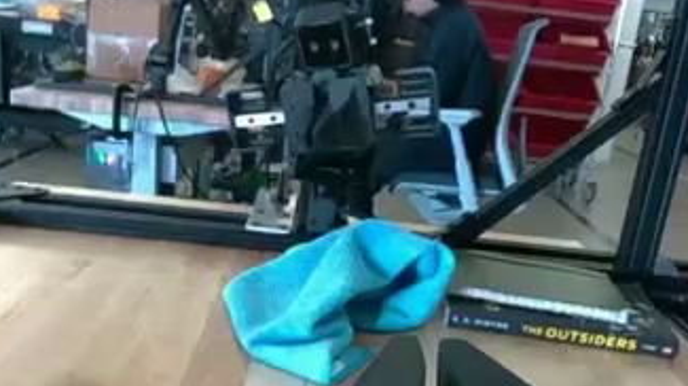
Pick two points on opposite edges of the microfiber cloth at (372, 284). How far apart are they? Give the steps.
True size: about 18.7 cm
Endpoints: (245, 349), (446, 248)
Apparent size = sqrt((446 - 245)^2 + (349 - 248)^2) = 225 px
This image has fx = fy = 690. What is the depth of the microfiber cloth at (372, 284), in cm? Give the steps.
Depth = focal length * true size / apparent size = 690 * 18.7 / 225 = 57.3 cm
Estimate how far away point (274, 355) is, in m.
0.509
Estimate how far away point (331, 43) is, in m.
0.572
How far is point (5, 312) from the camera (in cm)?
52.7
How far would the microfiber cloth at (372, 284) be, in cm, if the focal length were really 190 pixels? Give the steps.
Depth = focal length * true size / apparent size = 190 * 18.7 / 225 = 15.8 cm
